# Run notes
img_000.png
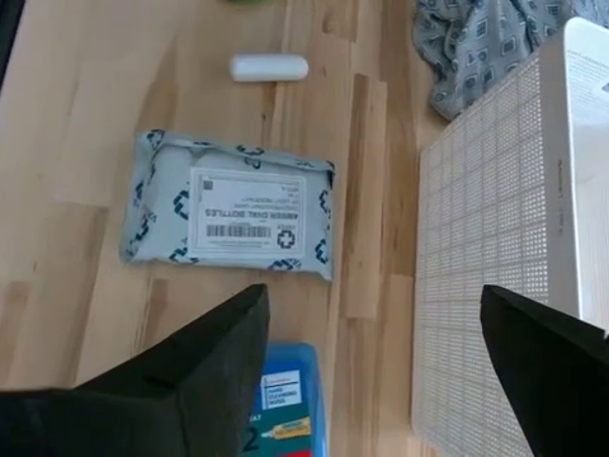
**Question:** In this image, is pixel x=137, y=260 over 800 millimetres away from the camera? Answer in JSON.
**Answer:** {"value": false}

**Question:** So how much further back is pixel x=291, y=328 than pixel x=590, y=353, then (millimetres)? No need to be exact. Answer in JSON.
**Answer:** {"value_mm": 337}

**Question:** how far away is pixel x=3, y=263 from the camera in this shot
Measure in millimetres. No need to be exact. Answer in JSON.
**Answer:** {"value_mm": 342}

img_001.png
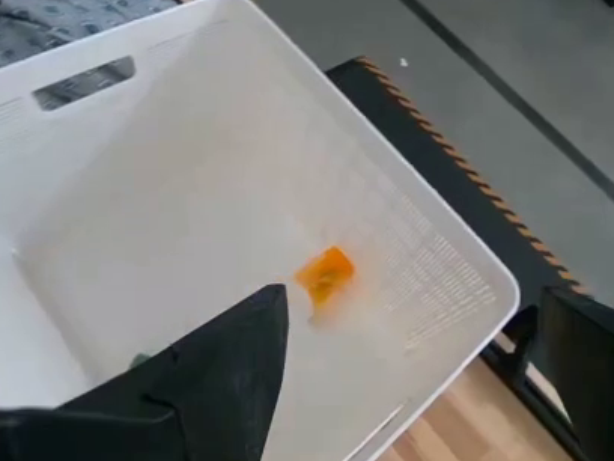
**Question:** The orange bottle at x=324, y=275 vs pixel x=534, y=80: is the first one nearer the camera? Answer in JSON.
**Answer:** {"value": true}

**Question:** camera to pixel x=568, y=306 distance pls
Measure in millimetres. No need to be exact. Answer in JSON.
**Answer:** {"value_mm": 86}

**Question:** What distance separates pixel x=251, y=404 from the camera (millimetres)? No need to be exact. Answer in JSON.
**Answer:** {"value_mm": 85}

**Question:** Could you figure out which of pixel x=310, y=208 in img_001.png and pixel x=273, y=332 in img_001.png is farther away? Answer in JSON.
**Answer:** {"value": "pixel x=310, y=208 in img_001.png"}

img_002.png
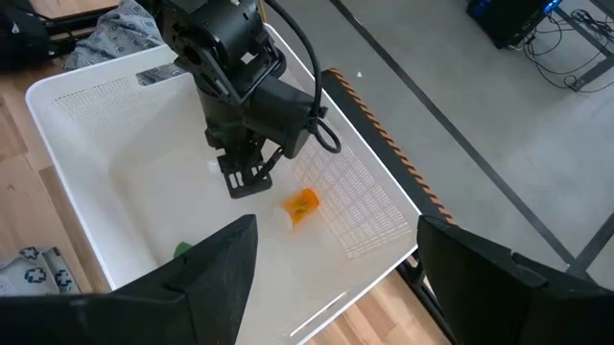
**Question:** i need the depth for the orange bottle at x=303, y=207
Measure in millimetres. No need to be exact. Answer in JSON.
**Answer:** {"value_mm": 529}

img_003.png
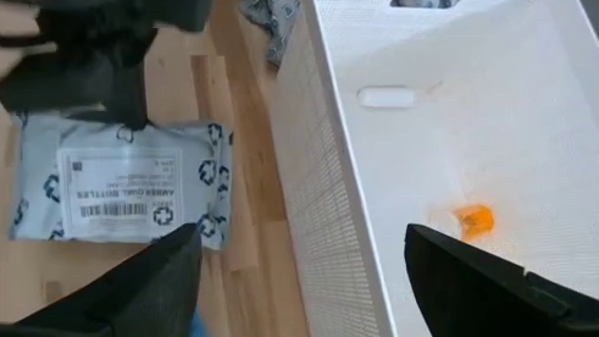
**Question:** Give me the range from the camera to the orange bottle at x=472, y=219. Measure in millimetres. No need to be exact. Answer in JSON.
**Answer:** {"value_mm": 524}

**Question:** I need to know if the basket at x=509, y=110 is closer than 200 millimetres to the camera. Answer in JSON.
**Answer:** {"value": false}

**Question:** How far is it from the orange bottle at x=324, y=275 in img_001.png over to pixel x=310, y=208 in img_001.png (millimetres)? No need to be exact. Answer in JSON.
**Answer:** {"value_mm": 75}

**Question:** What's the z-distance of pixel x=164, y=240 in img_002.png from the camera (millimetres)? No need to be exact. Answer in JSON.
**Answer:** {"value_mm": 481}

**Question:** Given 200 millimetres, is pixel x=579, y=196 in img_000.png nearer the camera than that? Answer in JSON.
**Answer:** {"value": false}

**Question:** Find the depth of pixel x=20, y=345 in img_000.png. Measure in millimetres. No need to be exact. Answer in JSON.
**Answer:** {"value_mm": 336}

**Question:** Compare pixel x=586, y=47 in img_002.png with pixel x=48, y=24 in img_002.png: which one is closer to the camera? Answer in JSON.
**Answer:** {"value": "pixel x=48, y=24 in img_002.png"}

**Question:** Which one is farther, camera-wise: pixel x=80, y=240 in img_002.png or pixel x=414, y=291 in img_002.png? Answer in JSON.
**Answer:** {"value": "pixel x=414, y=291 in img_002.png"}

